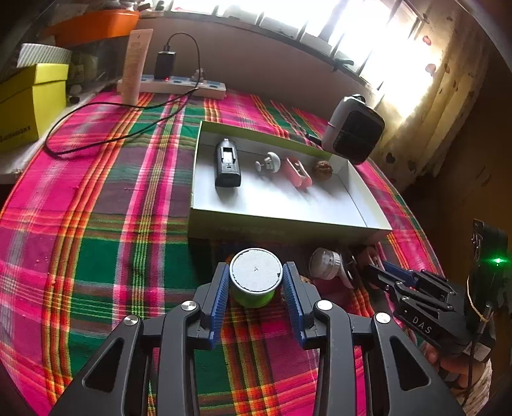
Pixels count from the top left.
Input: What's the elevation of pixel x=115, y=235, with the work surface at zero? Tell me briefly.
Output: It's 0.0 centimetres up.
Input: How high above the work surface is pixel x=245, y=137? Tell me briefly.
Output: It's 2.5 centimetres up.
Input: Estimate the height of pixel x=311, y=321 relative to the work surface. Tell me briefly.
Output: It's 7.0 centimetres up.
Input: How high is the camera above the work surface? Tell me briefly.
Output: It's 14.0 centimetres up.
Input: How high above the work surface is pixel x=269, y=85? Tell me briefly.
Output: It's 3.1 centimetres up.
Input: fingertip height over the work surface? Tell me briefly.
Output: I'd estimate 2.5 centimetres.
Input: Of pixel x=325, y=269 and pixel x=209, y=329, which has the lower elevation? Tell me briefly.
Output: It's pixel x=325, y=269.
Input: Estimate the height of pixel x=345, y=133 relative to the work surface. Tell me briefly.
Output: It's 6.2 centimetres up.
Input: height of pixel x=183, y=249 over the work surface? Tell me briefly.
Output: It's 0.0 centimetres up.
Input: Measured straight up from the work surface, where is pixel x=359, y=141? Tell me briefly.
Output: Its height is 6.2 centimetres.
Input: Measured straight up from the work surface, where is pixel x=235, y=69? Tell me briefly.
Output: Its height is 5.3 centimetres.
